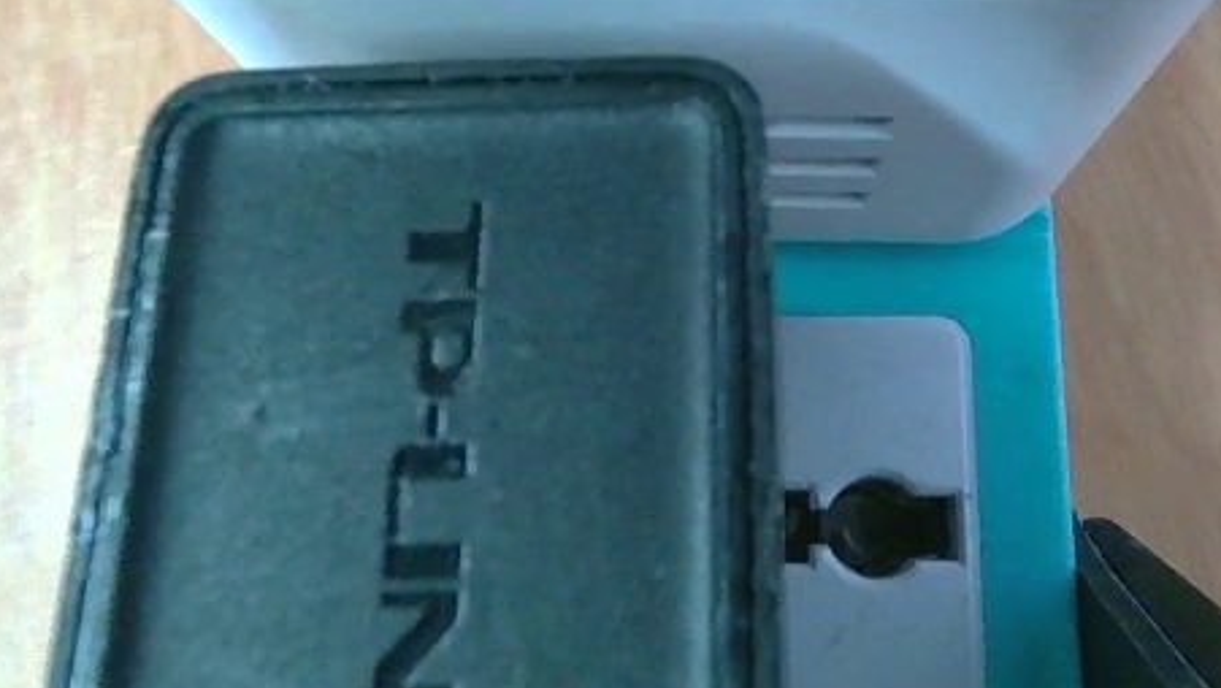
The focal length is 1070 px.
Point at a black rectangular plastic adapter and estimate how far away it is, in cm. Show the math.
Location: (429, 551)
Opposite edges: (87, 461), (772, 461)
Apparent size = 772 − 87 = 685 px
Physical size ≈ 3.4 cm
Distance from the camera = focal length × physical size ÷ apparent size = 1070 × 3.4 ÷ 685 = 5.3 cm
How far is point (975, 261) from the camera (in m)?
0.090
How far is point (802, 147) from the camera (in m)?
0.073
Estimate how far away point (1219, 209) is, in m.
0.120
